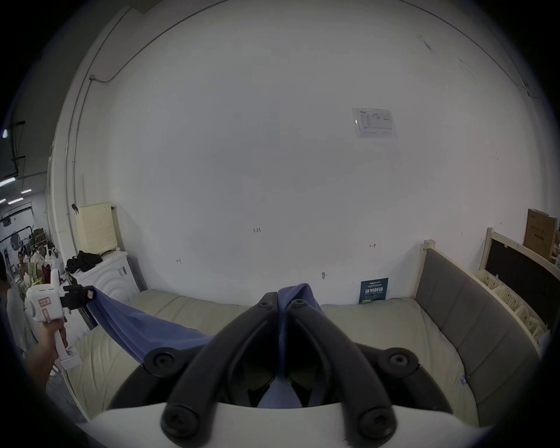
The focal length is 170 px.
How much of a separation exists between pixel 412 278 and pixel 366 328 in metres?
0.45

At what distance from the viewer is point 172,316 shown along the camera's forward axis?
790 mm

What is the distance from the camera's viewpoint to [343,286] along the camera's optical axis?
862 millimetres

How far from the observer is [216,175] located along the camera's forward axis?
0.85m

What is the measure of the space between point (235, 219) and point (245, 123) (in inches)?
20.82

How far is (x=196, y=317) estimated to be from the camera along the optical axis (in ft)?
2.66

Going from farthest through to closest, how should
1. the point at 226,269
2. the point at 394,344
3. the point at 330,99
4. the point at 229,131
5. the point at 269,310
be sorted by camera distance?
the point at 226,269 → the point at 229,131 → the point at 330,99 → the point at 394,344 → the point at 269,310

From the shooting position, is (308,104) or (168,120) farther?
(168,120)

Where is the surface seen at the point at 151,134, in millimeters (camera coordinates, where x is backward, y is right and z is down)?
(-866, -955, -668)

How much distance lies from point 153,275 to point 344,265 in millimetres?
1528

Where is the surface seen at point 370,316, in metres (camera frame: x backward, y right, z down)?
(-0.690, 0.471, 0.482)

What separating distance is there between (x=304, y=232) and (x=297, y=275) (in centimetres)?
25.0

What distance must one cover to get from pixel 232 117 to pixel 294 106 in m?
0.34

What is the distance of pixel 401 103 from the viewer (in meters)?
0.58

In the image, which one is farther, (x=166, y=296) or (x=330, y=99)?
(x=166, y=296)

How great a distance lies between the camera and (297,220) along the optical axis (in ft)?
2.72

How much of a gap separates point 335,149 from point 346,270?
0.63m

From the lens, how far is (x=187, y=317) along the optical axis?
0.80 meters

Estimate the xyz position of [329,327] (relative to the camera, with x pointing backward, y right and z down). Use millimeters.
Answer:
(-66, 23, 49)

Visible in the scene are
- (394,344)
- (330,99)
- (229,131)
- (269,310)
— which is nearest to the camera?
(269,310)

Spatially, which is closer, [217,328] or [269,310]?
[269,310]

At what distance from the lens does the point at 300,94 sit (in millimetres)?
684

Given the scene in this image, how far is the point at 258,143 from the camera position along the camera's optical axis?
0.78m
